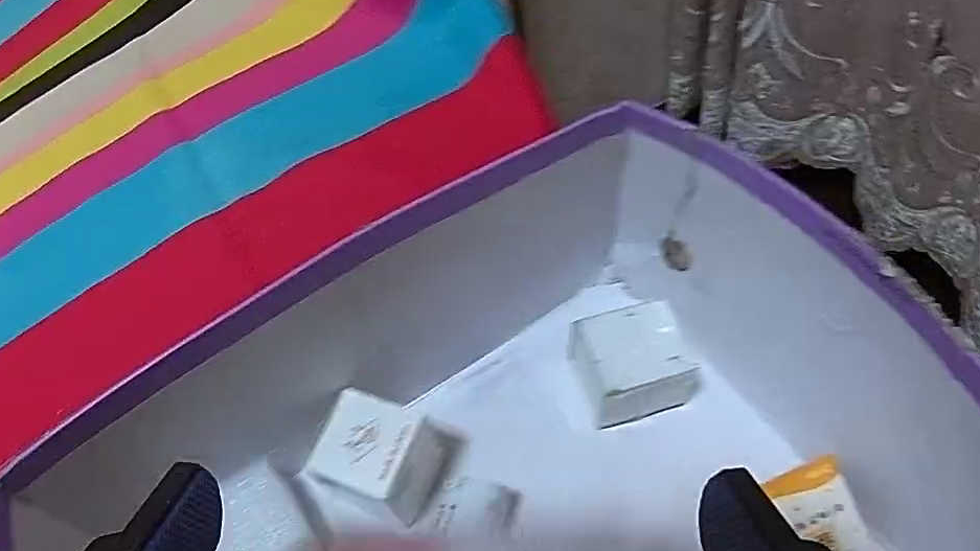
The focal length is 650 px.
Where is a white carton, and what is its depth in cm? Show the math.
Pixel: (377, 452)
Endpoints: (325, 423), (437, 483)
Size in the image = sqrt((437 - 325)**2 + (483 - 423)**2) = 127 px
True size ~ 5.3 cm
Depth = focal length * true size / size in the image = 650 * 5.3 / 127 = 27.1 cm
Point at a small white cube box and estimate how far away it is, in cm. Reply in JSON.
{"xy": [633, 367], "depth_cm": 26.6}
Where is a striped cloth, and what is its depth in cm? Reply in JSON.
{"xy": [185, 46], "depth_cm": 36.3}
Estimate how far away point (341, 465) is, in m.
0.249
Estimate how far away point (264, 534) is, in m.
0.249
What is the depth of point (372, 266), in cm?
23.4
